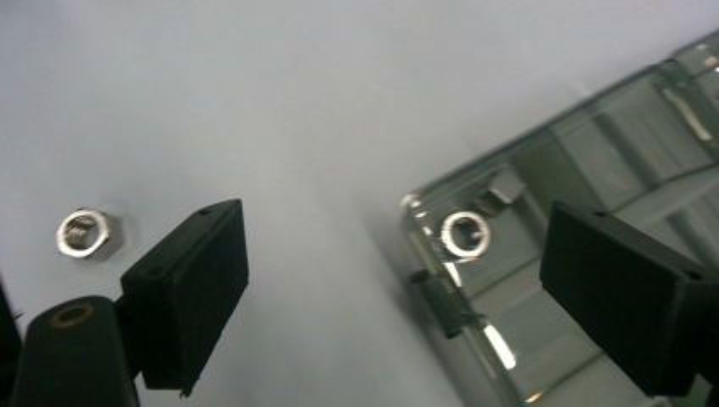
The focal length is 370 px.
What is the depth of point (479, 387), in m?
0.16
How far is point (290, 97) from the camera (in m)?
0.19
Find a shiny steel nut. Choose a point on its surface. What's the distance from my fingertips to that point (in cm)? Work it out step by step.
Where the fingertips would meet: pixel (388, 224), depth ≈ 11.2 cm
Shiny steel nut: pixel (89, 236), depth ≈ 16.6 cm
Ahead = object depth - fingertip depth = 16.6 - 11.2 = 5.4 cm
Right of the fingertips ≈ -13.1 cm
Down from the fingertips ≈ 0.9 cm
Distance = sqrt(ahead^2 + right^2 + down^2) = sqrt(5.4^2 + (-13.1)^2 + 0.9^2) = 14.2 cm
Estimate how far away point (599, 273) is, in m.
0.08
